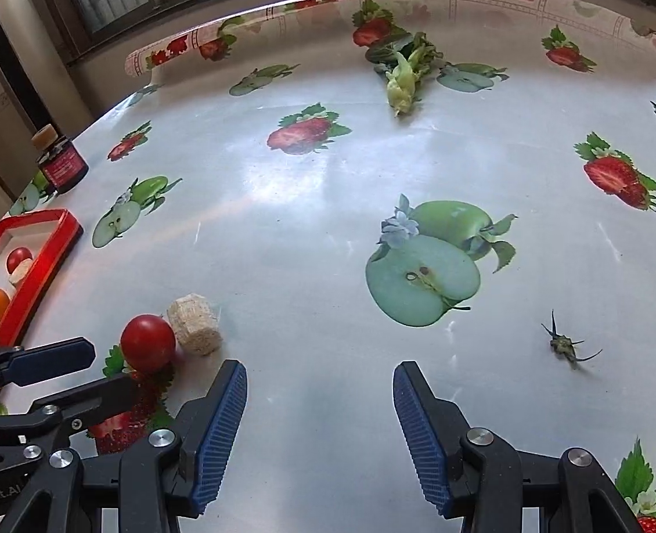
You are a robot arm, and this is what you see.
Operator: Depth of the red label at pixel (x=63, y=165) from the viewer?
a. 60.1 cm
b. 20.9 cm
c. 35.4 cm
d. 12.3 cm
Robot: c
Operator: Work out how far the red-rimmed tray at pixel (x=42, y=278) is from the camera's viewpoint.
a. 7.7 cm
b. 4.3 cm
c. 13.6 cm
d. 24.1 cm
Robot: d
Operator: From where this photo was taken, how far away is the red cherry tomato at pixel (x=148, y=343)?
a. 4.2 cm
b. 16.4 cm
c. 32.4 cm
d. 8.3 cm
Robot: b
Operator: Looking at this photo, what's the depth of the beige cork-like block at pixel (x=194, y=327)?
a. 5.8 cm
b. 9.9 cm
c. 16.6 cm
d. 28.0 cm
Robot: c
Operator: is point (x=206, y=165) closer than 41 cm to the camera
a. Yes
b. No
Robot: a
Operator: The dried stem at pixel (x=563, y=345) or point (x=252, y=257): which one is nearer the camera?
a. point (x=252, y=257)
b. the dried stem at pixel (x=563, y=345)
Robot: b
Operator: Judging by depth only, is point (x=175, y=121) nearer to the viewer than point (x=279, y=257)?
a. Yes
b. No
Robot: b
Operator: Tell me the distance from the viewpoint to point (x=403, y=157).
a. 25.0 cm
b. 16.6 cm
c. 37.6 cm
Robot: a
